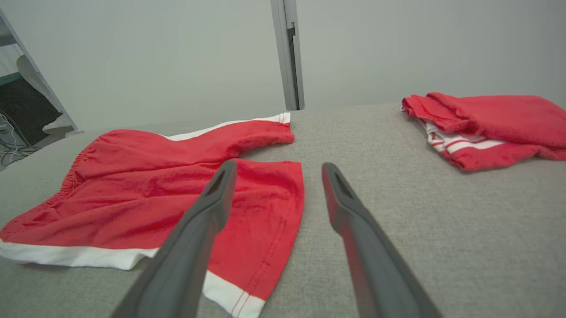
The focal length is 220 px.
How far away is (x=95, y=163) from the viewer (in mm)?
280

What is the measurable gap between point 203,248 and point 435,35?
0.75 meters

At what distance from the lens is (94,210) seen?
207 millimetres

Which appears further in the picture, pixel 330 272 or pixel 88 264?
pixel 88 264

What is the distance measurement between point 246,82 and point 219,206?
702mm

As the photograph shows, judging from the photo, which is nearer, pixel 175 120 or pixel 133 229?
pixel 133 229

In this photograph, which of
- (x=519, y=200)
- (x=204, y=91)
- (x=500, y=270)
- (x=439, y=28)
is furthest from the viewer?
(x=204, y=91)

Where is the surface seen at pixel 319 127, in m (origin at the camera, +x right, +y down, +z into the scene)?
(0.061, -0.047, 0.350)

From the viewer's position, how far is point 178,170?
0.25m

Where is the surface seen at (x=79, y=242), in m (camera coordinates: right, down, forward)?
(-0.192, 0.082, 0.199)

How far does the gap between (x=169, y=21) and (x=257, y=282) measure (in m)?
0.78

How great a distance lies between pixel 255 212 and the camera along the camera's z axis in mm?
207

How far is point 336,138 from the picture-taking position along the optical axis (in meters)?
0.31

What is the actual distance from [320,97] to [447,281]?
2.088ft

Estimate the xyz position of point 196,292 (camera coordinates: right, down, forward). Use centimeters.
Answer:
(-2.5, 3.9, 6.2)

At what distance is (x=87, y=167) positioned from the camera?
27.4cm

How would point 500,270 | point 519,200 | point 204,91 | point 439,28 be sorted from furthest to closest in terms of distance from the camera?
1. point 204,91
2. point 439,28
3. point 519,200
4. point 500,270

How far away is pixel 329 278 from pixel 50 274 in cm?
26.0

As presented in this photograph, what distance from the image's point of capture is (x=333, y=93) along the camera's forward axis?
70.0cm

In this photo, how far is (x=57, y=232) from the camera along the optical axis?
0.20 meters

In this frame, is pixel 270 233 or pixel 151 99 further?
pixel 151 99

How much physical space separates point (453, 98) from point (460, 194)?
0.19m

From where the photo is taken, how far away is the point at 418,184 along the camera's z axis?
21.7 cm
